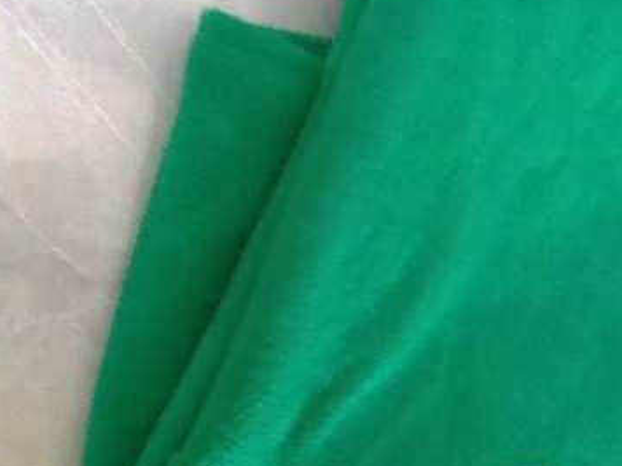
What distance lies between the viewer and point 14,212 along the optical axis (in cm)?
10.6

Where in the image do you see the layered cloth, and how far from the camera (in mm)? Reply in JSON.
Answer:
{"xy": [518, 236], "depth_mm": 151}

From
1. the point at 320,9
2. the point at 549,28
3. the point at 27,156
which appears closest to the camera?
the point at 27,156

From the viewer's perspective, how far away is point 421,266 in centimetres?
13.8

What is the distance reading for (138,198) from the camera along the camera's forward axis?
0.376 feet

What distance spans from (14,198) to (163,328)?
0.032m

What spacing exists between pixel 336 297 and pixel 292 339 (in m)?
0.012

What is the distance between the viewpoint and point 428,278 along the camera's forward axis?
5.47 inches

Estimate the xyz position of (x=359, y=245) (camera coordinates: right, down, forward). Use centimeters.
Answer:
(0.9, 0.2, 13.0)

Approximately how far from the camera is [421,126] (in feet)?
0.448

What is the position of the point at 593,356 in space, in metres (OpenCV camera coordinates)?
(0.064, 0.028, 0.156)

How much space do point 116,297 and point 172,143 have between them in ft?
0.090

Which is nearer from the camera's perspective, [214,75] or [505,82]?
[214,75]

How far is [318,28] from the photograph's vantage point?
12.7 centimetres

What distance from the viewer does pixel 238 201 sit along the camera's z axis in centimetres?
12.0

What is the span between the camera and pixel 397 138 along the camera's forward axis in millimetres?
133

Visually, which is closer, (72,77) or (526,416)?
(72,77)

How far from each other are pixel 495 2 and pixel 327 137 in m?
0.047
